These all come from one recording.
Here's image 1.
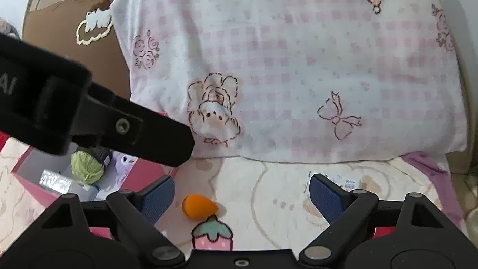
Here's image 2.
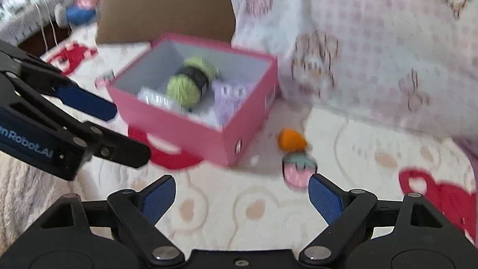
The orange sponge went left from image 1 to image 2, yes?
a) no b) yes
a
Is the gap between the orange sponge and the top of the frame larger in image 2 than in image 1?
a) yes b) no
b
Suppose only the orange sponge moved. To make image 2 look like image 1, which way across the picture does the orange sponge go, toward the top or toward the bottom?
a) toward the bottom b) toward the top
a
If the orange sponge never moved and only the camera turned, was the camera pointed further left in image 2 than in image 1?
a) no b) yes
b
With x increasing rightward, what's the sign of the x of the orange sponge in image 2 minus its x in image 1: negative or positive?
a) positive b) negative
a
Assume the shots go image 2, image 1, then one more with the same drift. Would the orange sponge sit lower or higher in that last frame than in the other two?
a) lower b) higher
a
